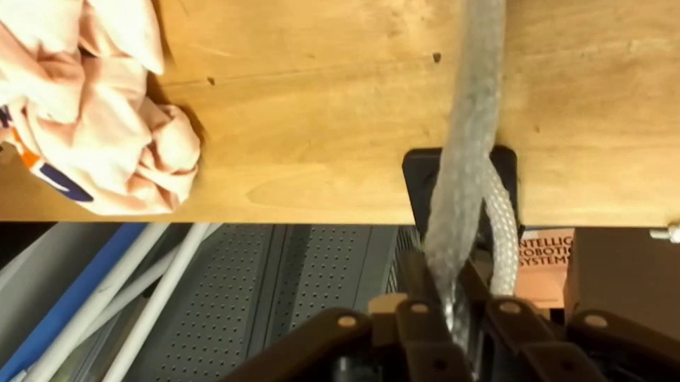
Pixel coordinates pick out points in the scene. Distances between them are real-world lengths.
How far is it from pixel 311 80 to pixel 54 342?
78.5 cm

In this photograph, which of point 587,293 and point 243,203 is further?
point 587,293

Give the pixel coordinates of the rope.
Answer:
(477, 101)

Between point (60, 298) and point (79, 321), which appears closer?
point (79, 321)

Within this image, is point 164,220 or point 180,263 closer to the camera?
point 164,220

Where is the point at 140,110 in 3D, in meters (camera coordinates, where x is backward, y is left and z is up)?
(-0.368, 0.141, 0.057)

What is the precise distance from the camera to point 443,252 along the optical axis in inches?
5.99

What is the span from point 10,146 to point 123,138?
0.188 metres

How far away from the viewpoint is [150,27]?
0.319 meters

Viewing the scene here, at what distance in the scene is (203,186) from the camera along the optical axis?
44.6 cm

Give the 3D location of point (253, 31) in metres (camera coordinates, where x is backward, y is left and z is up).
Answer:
(-0.320, 0.053, 0.097)

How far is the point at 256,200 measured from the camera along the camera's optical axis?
44.4cm

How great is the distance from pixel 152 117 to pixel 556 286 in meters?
0.838

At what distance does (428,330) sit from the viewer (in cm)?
11.7

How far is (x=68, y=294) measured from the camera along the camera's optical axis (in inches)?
45.81

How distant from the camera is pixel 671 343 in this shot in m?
0.110

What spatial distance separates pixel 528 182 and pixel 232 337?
797 mm

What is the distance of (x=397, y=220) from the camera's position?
0.418 meters
